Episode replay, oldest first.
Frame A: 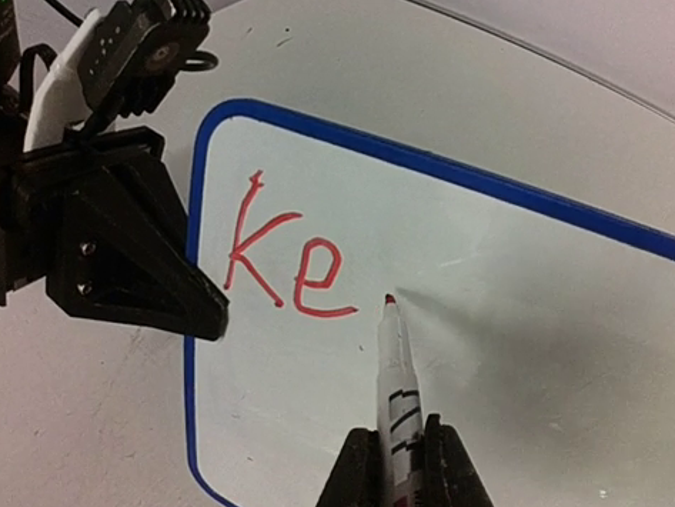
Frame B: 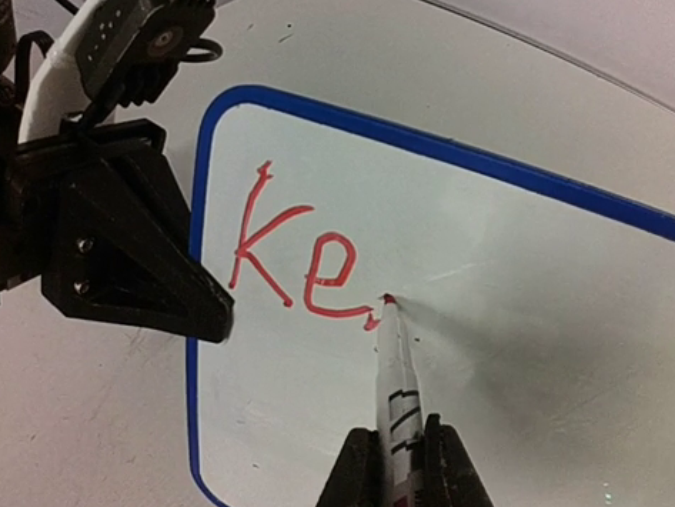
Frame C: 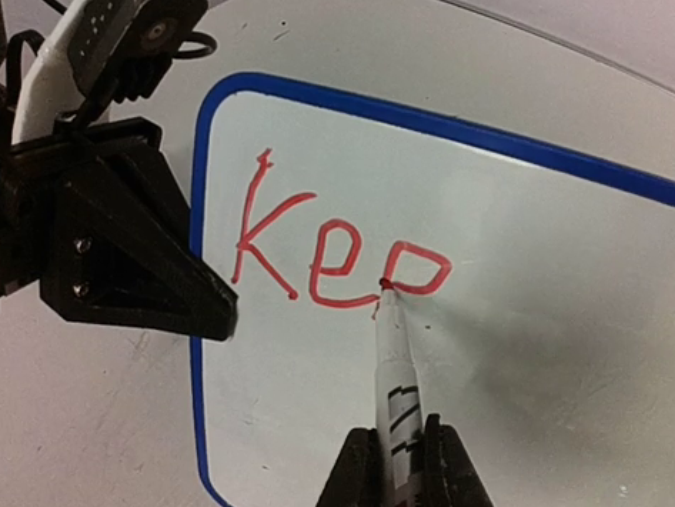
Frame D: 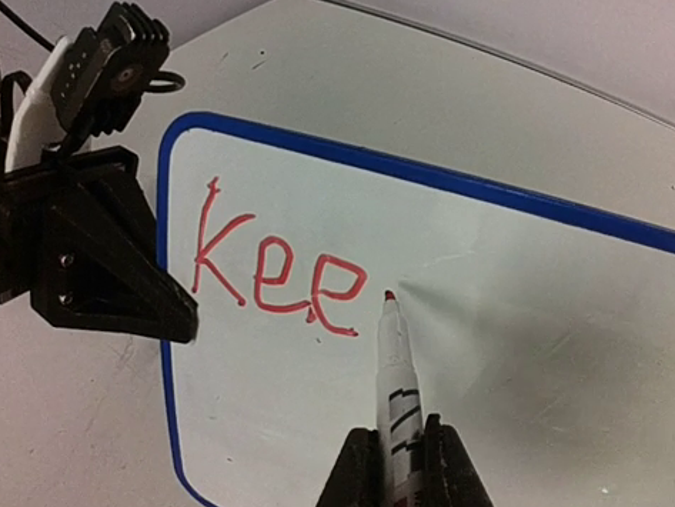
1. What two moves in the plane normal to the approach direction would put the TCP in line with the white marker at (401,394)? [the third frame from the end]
left 0.2 cm / up 0.4 cm
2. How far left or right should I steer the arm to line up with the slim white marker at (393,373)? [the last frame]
left 0.4 cm
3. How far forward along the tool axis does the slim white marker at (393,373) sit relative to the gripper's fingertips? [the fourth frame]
2.0 cm
